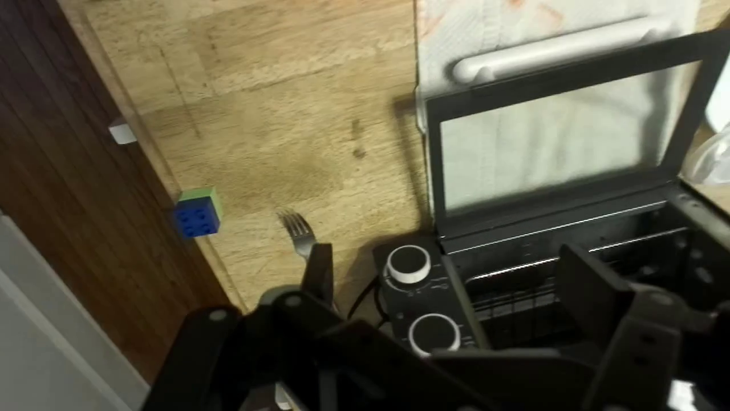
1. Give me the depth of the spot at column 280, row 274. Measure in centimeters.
about 50 cm
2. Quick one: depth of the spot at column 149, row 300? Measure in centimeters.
about 167 cm
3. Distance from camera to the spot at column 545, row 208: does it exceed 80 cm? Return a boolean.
false
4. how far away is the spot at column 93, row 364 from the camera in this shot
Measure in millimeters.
about 1625 mm
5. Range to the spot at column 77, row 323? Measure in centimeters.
about 160 cm
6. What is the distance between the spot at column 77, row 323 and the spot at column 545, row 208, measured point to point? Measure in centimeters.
about 178 cm
